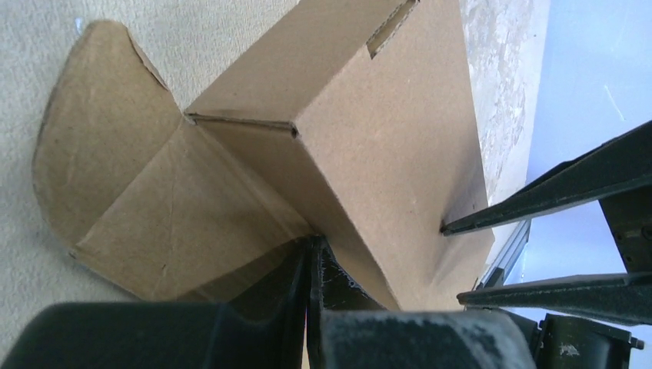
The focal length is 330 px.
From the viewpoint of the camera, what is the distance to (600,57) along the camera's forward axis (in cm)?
47.9

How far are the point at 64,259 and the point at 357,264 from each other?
91 millimetres

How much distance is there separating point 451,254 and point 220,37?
137 millimetres

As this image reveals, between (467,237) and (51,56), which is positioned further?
(467,237)

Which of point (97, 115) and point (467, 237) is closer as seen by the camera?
point (97, 115)

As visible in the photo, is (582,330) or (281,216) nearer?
(281,216)

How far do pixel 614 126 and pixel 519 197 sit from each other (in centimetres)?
51.8

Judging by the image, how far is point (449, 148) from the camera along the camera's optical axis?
0.439ft

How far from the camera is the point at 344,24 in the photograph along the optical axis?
0.315 ft

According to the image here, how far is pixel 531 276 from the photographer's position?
656mm

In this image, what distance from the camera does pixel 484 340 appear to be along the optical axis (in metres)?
0.031

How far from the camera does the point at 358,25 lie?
0.300 feet

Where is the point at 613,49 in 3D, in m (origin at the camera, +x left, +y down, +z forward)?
(-0.405, -0.198, 0.468)

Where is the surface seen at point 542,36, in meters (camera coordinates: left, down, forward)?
(-0.297, -0.212, 0.459)

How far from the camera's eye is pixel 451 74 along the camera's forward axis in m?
0.121

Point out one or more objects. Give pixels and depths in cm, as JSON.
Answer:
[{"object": "paper box", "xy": [385, 154], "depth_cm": 9.9}]

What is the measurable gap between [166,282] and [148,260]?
1.0cm

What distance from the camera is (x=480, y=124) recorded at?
1.044 ft
